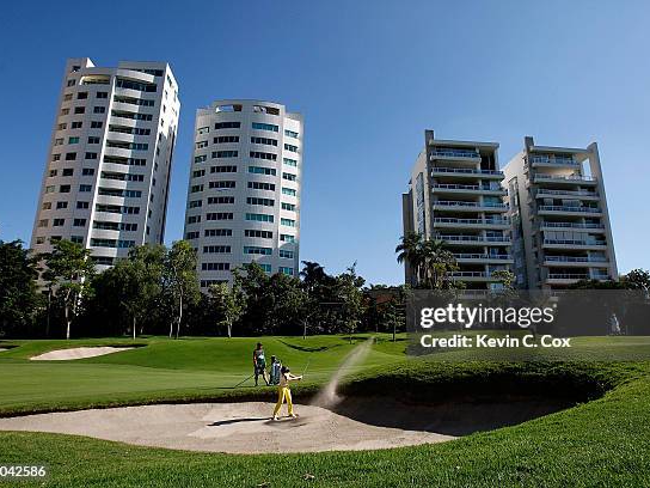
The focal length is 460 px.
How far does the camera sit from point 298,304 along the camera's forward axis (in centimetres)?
7061

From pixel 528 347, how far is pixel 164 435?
1581cm

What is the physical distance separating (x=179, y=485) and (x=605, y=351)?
17.4m

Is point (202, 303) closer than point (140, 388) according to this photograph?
No

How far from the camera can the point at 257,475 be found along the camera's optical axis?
24.2 feet

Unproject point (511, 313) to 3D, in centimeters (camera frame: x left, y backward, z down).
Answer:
(-1709, -4147, 642)

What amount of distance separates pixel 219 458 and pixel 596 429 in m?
7.20

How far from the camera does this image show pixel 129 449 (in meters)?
11.0

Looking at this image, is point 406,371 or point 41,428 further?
point 406,371

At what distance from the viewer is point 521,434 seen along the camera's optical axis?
8.77 meters

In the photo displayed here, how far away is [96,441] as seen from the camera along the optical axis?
1164 cm

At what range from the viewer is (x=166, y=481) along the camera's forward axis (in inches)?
288

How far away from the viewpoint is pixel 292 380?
2002cm

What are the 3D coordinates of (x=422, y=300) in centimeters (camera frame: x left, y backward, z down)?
(-1338, -6267, 784)

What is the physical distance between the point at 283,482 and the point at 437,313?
44.1 m

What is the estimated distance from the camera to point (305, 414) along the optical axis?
53.0 feet

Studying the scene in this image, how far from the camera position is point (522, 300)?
67524 millimetres

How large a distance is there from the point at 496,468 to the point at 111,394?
50.5 ft

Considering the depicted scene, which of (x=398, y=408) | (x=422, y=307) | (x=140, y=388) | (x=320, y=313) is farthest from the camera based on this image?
(x=320, y=313)

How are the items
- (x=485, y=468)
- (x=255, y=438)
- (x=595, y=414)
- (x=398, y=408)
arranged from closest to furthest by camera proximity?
(x=485, y=468)
(x=595, y=414)
(x=255, y=438)
(x=398, y=408)

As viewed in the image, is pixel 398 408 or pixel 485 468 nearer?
pixel 485 468

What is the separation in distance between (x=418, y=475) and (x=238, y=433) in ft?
28.6

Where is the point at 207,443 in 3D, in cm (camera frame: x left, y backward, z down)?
(324, -1281, 550)
